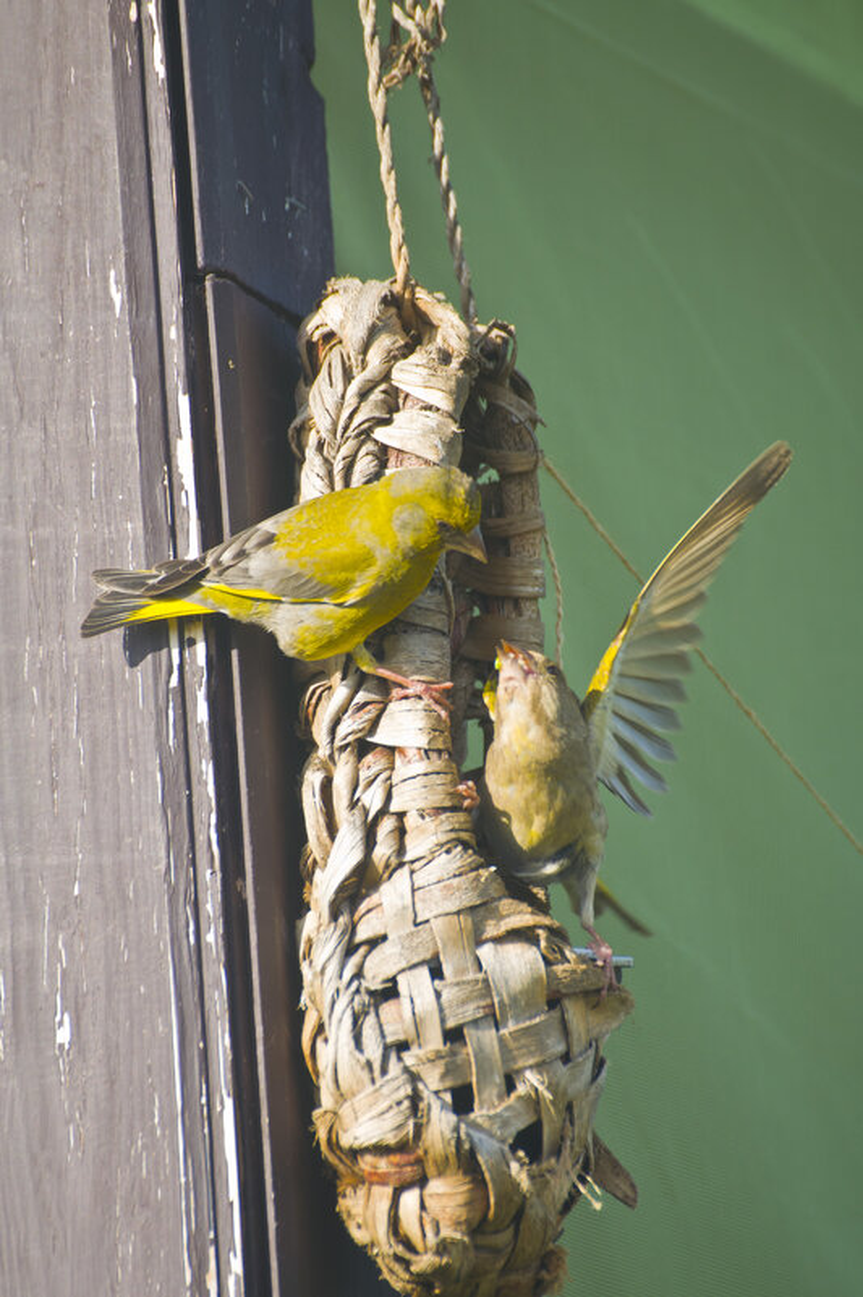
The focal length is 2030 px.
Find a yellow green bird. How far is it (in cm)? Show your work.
Pixel: (609, 714)
Opposite edges: (512, 870), (779, 442)
Span in pixels = √((779 − 512)² + (870 − 442)²) = 504 px
True span ≈ 17.5 cm
Depth = focal length × true span ÷ span in pixels = 2030 × 17.5 ÷ 504 = 70.5 cm
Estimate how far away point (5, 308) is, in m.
0.672
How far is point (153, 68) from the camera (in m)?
0.658
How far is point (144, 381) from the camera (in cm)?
64.8
